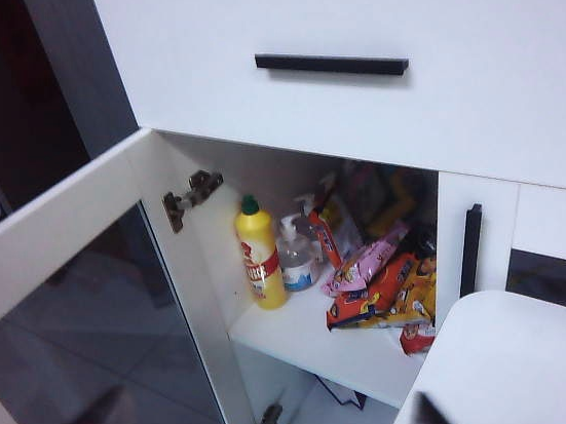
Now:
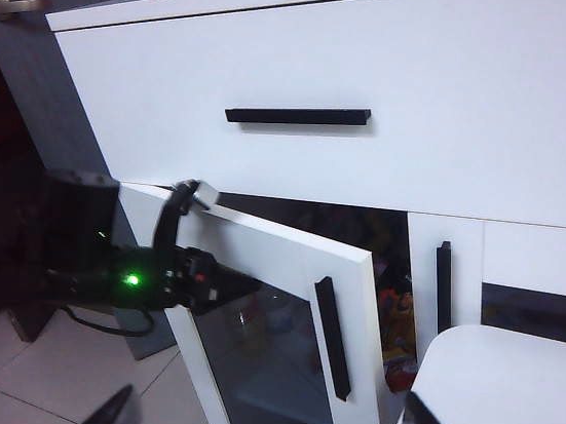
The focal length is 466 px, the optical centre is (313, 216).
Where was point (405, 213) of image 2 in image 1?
[436, 172]
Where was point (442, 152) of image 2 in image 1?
[481, 108]
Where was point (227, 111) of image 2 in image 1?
[256, 57]
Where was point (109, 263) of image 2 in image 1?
moved
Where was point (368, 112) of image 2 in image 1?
[405, 62]
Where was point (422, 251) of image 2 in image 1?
[451, 212]
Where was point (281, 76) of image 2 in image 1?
[315, 20]
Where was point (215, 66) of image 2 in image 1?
[246, 7]
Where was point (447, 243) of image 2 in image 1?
[478, 206]
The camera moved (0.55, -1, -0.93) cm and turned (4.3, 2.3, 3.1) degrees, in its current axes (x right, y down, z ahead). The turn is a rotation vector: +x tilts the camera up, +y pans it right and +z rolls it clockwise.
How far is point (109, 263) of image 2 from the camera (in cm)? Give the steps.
In image 1: it moved, so can't triangulate
Estimated depth ≈ 40.3 cm
